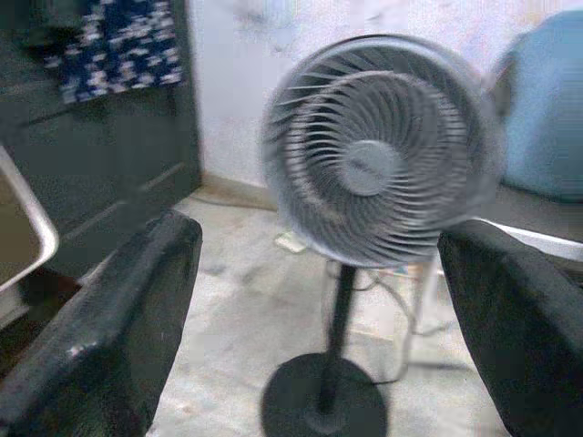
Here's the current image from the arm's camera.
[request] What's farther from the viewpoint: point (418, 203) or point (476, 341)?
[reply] Point (418, 203)
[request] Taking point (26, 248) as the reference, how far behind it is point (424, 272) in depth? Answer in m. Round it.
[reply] About 0.75 metres
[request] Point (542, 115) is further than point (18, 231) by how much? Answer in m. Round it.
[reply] About 0.45 metres
